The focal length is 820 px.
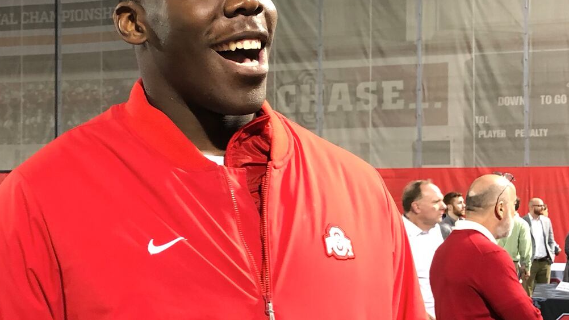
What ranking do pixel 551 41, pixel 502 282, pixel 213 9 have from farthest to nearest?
pixel 551 41 > pixel 502 282 > pixel 213 9

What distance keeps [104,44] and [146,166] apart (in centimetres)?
1931

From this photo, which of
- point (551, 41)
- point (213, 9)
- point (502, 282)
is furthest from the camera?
point (551, 41)

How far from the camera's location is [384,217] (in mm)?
1393

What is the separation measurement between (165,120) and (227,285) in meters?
0.29

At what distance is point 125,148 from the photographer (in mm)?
1271

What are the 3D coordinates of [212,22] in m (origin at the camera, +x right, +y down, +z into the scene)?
(-0.11, -0.21, 1.26)

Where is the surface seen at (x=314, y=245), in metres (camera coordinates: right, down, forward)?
(0.04, 0.13, 1.26)

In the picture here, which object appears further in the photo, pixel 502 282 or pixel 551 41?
pixel 551 41

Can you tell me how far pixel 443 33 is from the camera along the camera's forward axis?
18079 mm

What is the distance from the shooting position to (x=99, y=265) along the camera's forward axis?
116 centimetres

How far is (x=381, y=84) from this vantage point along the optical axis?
60.3 feet

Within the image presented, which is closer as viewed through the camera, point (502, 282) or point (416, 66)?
point (502, 282)

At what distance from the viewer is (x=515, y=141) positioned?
58.0 feet

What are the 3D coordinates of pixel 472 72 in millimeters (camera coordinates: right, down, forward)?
(4029, -1880, 17854)

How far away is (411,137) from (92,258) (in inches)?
680

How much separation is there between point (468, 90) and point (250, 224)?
17.1 m

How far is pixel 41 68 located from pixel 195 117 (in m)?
19.9

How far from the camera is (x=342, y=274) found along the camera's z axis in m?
1.26

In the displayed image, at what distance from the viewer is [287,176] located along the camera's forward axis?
134cm

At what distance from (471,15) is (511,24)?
848 millimetres

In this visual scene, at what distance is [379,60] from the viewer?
18.3 meters
